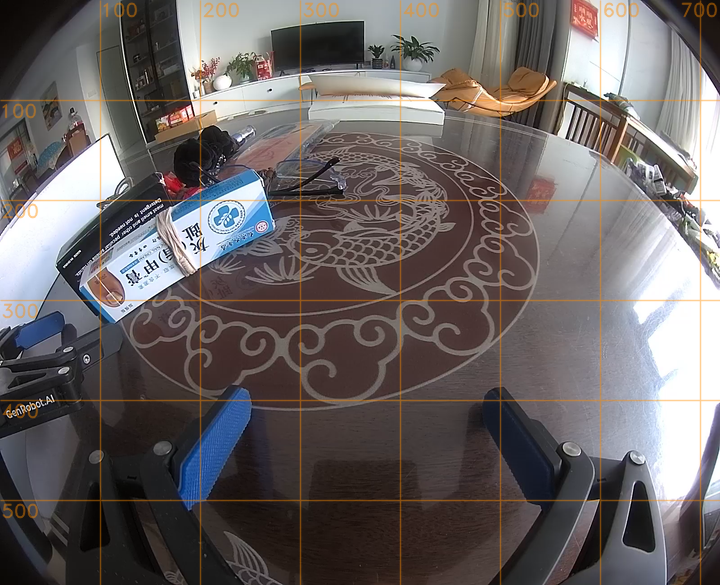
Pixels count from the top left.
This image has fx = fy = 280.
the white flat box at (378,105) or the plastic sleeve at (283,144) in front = The plastic sleeve
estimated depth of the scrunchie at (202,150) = 23.7 cm
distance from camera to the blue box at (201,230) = 18.4 cm
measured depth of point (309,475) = 12.4 cm
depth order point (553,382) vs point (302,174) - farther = Point (302,174)
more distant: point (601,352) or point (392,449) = Point (601,352)
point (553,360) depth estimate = 15.9 cm
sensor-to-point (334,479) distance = 12.3 cm
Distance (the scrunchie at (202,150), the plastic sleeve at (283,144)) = 11.9 cm
